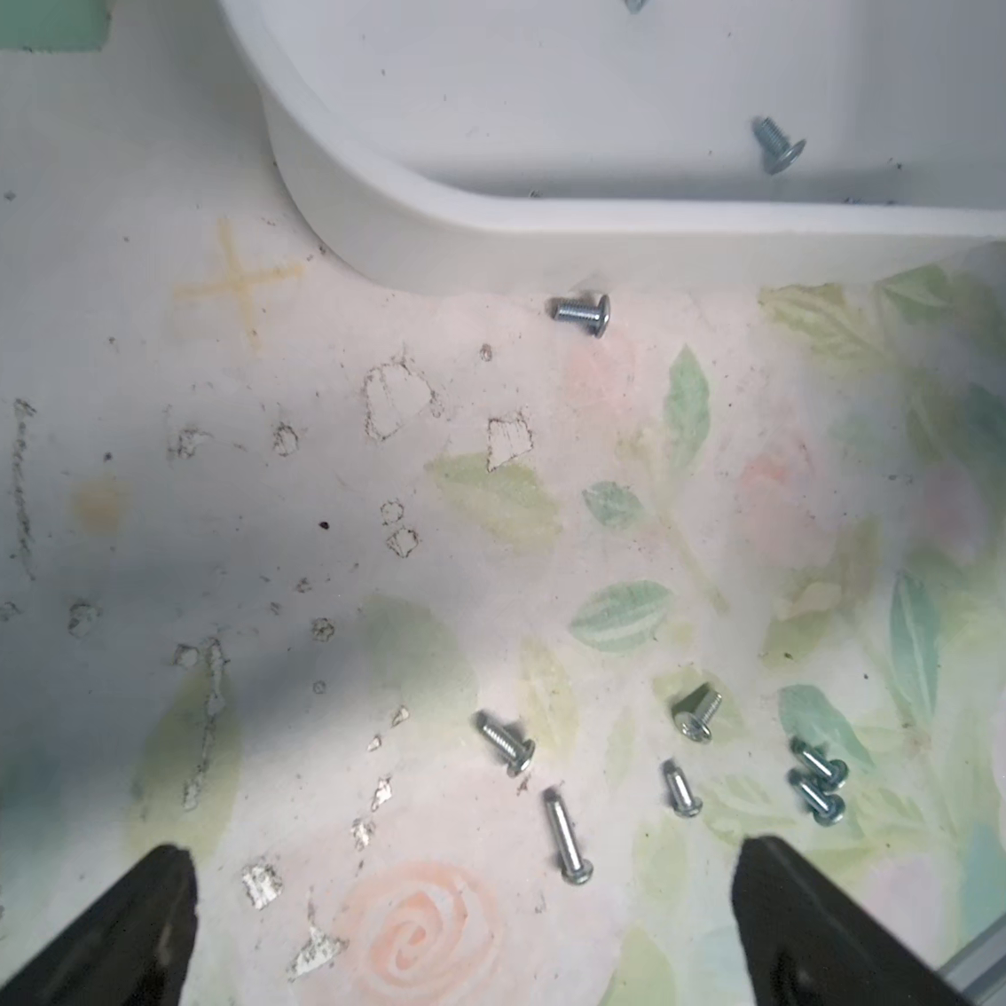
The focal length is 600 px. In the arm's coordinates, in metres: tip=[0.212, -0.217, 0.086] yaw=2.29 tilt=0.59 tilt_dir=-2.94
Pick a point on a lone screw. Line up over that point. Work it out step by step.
Lone screw: at (579, 315)
Going straight down, the gripper lands at: (385, 709)
Gap right in the picture ≈ 0.058 m
Gap up in the picture ≈ 0.107 m
Picture right, in the arm's axes = (cos(yaw), sin(yaw)) = (cos(2.29), sin(2.29)) = (-0.659, 0.752)
Picture up, in the arm's axes = (-sin(yaw), cos(yaw)) = (-0.752, -0.659)
Move = gap right × picture right + gap up × picture up = 0.058 × (-0.659, 0.752) + 0.107 × (-0.752, -0.659) = (-0.119, -0.027) m
Goal = tip + move = (0.212, -0.217) + (-0.119, -0.027) = (0.093, -0.244) m
Length of the move = √((-0.119)² + (-0.027)²) = 0.122 m
Lined up before moving (within 0.02 m)? 0.122 ≥ 0.02, so no
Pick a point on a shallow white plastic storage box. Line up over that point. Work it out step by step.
Shallow white plastic storage box: at (650, 217)
Going straight down, the gripper lands at: (385, 709)
Gap right in the picture ≈ 0.041 m
Gap up in the picture ≈ 0.104 m
Picture right, in the arm's axes = (cos(yaw), sin(yaw)) = (cos(2.29), sin(2.29)) = (-0.659, 0.752)
Picture up, in the arm's axes = (-sin(yaw), cos(yaw)) = (-0.752, -0.659)
Move = gap right × picture right + gap up × picture up = 0.041 × (-0.659, 0.752) + 0.104 × (-0.752, -0.659) = (-0.105, -0.038) m
Goal = tip + move = (0.212, -0.217) + (-0.105, -0.038) = (0.107, -0.255) m
Length of the move = √((-0.105)² + (-0.038)²) = 0.112 m
Lined up before moving (within 0.02 m)? 0.112 ≥ 0.02, so no
